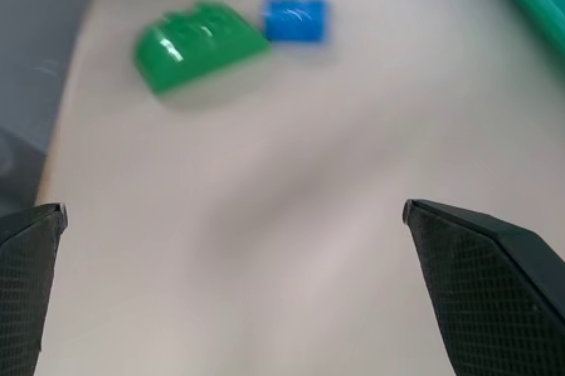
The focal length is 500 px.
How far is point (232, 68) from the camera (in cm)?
24.8
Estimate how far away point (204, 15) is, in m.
0.248
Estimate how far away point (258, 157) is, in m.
0.208
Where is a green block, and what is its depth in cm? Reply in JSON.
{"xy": [186, 45], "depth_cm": 23.6}
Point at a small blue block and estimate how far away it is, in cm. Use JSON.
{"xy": [292, 19], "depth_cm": 25.0}
